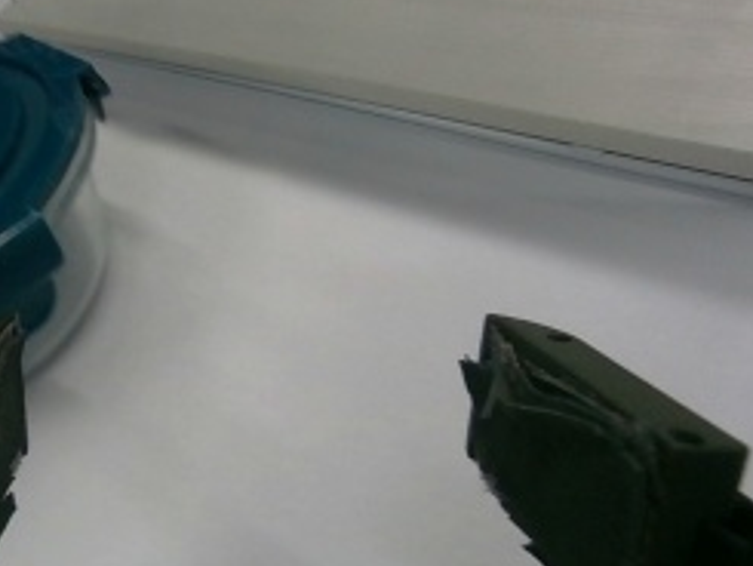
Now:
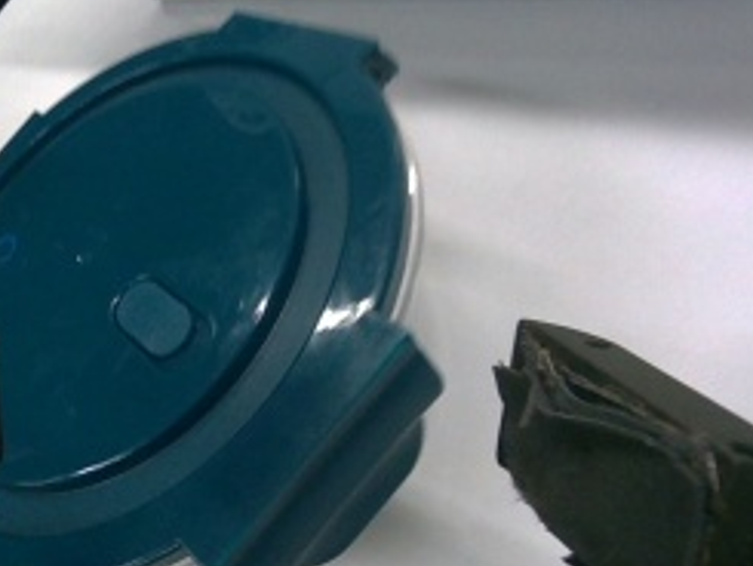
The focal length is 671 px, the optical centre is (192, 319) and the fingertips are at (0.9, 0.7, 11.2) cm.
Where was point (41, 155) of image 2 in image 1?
out of view
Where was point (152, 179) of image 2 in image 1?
out of view
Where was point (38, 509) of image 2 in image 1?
out of view
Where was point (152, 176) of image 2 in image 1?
out of view
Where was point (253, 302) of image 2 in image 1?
out of view
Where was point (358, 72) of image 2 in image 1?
[75, 82]
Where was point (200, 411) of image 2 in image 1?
out of view
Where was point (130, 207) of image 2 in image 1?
out of view
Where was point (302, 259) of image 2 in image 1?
[2, 177]
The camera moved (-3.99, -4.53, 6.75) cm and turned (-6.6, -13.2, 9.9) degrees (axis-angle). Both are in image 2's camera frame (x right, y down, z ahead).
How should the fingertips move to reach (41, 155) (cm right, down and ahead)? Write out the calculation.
Same point in image 1: out of view, so can't triangulate
Estimated depth: about 18.8 cm
Right of the camera = (x - centre x) * depth / focal length = (41 - 192) * 18.8 / 671 = -4.2 cm
Down from the camera = (y - centre y) * depth / focal length = (155 - 319) * 18.8 / 671 = -4.6 cm
Offset = (right, down, depth) - fingertips = (-4.2, -4.6, 18.8) - (0.9, 0.7, 11.2) = (-5.1, -5.3, 7.6) cm
Between the fingers? no
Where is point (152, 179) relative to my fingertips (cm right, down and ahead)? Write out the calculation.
Same point in image 1: out of view, so can't triangulate
Estimated depth: about 15.6 cm
Right of the camera = (x - centre x) * depth / focal length = (152 - 192) * 15.6 / 671 = -0.9 cm
Down from the camera = (y - centre y) * depth / focal length = (179 - 319) * 15.6 / 671 = -3.3 cm
Offset = (right, down, depth) - fingertips = (-0.9, -3.3, 15.6) - (0.9, 0.7, 11.2) = (-1.8, -4.0, 4.4) cm
Between the fingers? no
